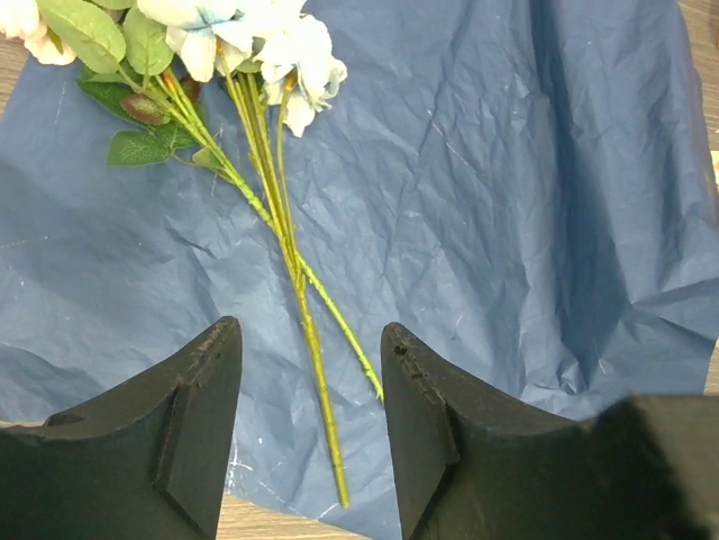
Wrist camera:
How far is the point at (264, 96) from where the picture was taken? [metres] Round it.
Its depth is about 0.32 metres.
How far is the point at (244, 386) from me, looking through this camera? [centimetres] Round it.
It's about 32 centimetres away.
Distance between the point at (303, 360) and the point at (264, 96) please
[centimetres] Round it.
roughly 18 centimetres
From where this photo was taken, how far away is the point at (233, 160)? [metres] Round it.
Somewhere near 0.32 metres.
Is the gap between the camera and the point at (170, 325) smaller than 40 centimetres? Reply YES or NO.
YES.
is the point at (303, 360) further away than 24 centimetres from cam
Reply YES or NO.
YES.
